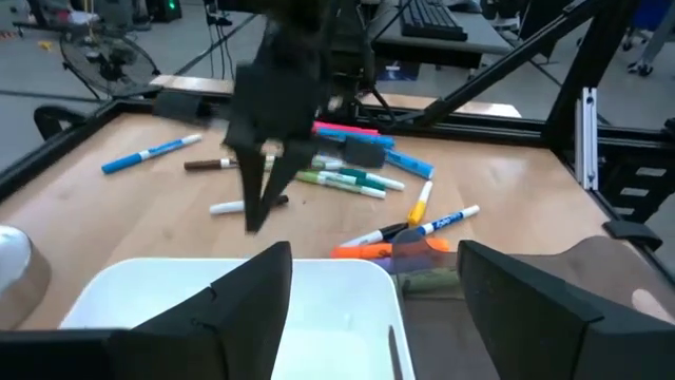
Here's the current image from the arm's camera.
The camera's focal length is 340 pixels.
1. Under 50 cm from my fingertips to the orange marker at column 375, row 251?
yes
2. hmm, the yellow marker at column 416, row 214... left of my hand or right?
right
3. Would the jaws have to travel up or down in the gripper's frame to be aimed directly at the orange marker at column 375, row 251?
down
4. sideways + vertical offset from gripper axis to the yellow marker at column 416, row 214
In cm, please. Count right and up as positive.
[7.6, -10.3]
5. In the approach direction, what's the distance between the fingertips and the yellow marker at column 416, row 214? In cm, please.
26.8
